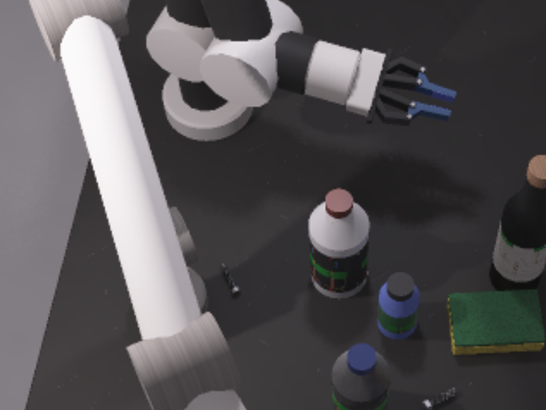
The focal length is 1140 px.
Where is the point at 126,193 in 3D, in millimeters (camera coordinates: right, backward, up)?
(-119, -936, 9)

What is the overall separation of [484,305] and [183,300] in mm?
517

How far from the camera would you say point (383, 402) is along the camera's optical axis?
120.4cm

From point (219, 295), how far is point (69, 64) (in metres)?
0.45

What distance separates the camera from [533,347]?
1296 millimetres

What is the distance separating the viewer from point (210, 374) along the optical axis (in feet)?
2.88

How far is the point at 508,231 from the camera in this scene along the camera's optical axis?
124.1cm

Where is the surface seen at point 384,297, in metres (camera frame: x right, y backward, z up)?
(0.125, -1.271, -0.103)

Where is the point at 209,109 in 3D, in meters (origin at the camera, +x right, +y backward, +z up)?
(-0.081, -1.468, 0.122)

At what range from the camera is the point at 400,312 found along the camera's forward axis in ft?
4.16

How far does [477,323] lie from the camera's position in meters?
1.30

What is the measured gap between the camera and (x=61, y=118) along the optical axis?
229.3 centimetres

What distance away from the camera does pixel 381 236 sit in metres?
1.40

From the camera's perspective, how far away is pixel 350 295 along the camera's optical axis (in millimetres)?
1354
